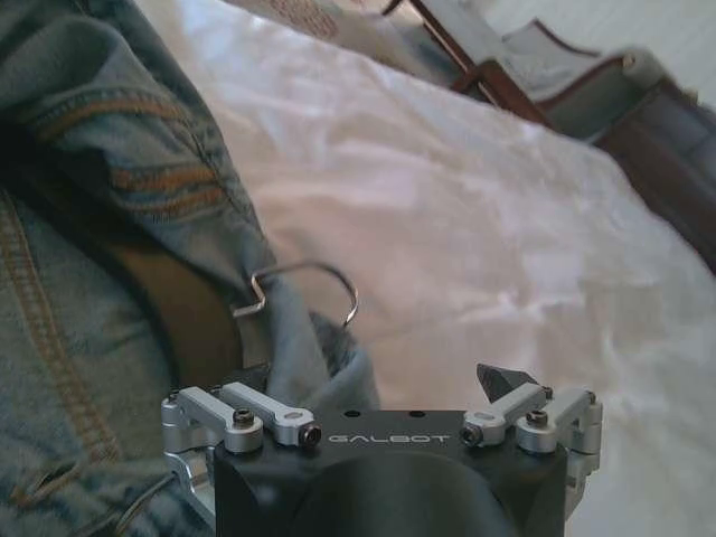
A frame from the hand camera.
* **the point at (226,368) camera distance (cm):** 20.9
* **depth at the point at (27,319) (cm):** 19.7
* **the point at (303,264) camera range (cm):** 32.4
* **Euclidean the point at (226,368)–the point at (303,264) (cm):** 12.8
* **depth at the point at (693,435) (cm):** 47.9
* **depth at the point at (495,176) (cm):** 65.4
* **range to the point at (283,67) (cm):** 47.2
